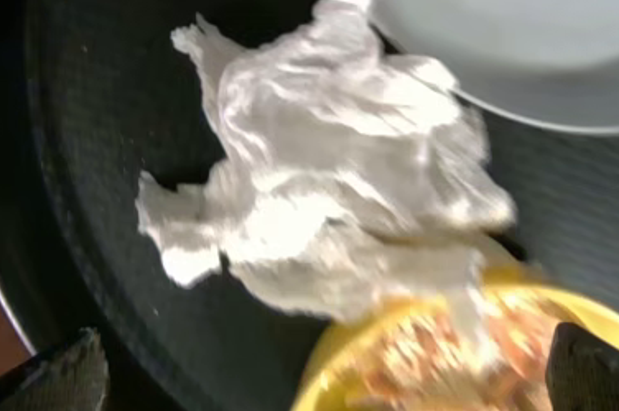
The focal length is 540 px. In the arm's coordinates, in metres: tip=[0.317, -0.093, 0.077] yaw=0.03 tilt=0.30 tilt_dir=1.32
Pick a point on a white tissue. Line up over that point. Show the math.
White tissue: pixel (339, 206)
Going straight down, the gripper lands at: (314, 256)
Offset right in the image ≈ 0.007 m
Offset up in the image ≈ 0.017 m
Image right, in the arm's axes = (cos(yaw), sin(yaw)) = (cos(0.03), sin(0.03)) = (1.000, 0.030)
Image up, in the arm's axes = (-sin(yaw), cos(yaw)) = (-0.030, 1.000)
Move = offset right × image right + offset up × image up = 0.007 × (1.000, 0.030) + 0.017 × (-0.030, 1.000) = (0.006, 0.017) m
Target = tip + move = (0.317, -0.093) + (0.006, 0.017) = (0.323, -0.076) m
Length of the move = √(0.006² + 0.017²) = 0.018 m
Already lined up (within 0.02 m)? 0.018 < 0.02, so yes
